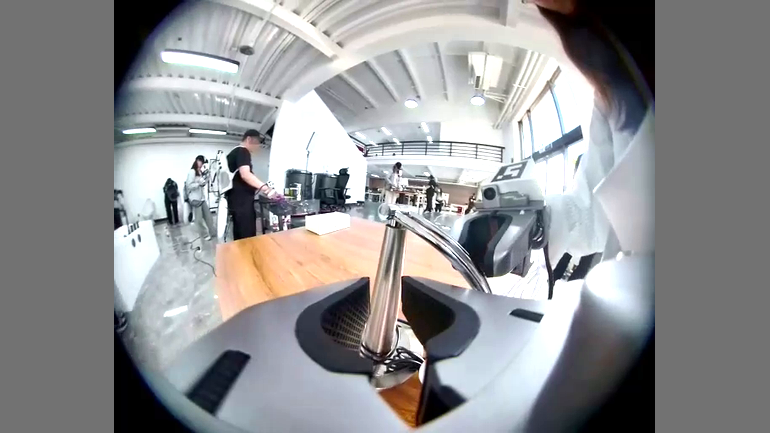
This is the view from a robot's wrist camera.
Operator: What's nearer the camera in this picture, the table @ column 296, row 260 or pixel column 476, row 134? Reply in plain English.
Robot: The table @ column 296, row 260 is closer.
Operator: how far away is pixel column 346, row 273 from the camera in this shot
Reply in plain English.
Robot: Maybe 38 cm.
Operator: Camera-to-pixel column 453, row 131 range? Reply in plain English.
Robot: 568 cm from the camera.
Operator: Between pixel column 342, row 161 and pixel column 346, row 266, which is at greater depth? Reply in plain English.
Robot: Looks like pixel column 342, row 161.
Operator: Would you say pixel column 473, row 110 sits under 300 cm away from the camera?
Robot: Nope
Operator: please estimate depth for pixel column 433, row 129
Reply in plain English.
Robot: Around 664 cm.
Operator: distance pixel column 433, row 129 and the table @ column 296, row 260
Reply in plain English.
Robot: Estimated: 885 cm.
